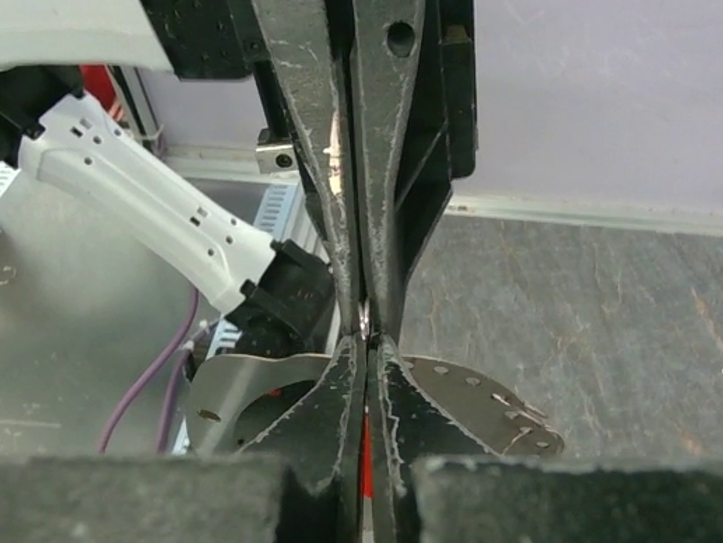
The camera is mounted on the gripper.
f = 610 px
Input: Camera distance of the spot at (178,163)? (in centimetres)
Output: 80.8 cm.
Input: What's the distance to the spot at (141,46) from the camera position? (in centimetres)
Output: 31.2 cm.
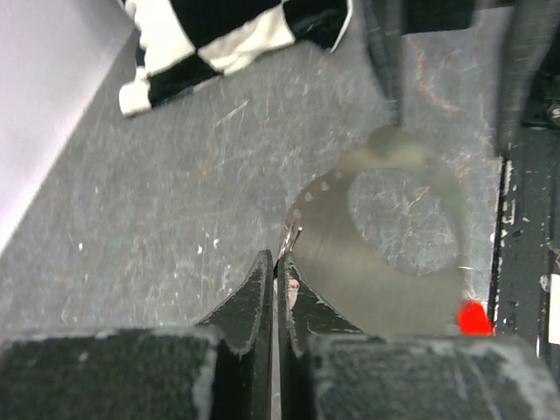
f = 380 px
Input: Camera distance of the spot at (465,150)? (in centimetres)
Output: 46.9 cm.
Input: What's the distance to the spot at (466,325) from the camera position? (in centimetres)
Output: 38.2 cm.
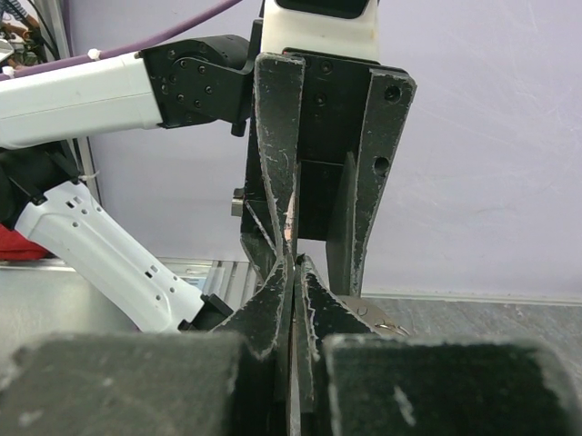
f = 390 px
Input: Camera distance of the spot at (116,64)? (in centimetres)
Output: 28.6 cm.
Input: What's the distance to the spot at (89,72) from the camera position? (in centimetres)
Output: 29.5 cm.
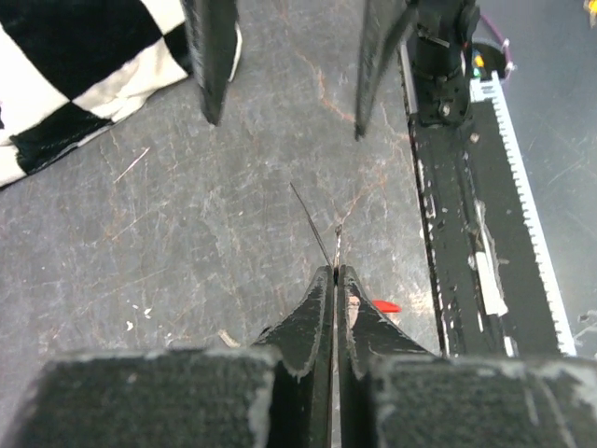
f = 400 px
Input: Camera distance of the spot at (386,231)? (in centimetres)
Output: 47.3 cm.
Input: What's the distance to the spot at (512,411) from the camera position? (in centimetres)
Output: 2.9 cm.
